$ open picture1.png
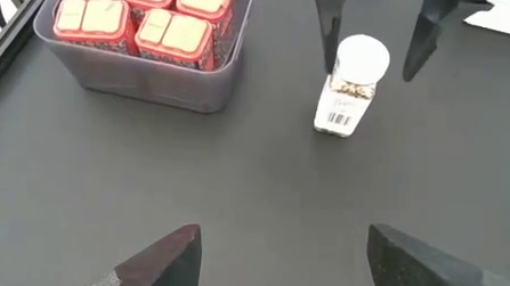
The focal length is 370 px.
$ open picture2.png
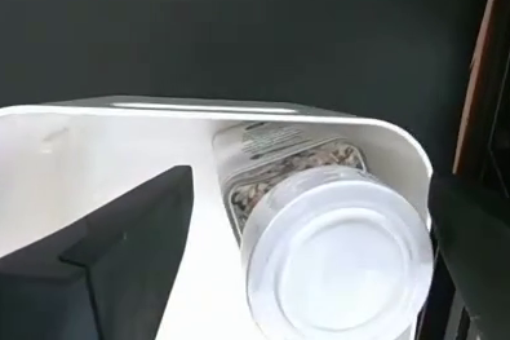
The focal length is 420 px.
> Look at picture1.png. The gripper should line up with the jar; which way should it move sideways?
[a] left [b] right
b
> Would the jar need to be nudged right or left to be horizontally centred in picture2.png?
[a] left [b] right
a
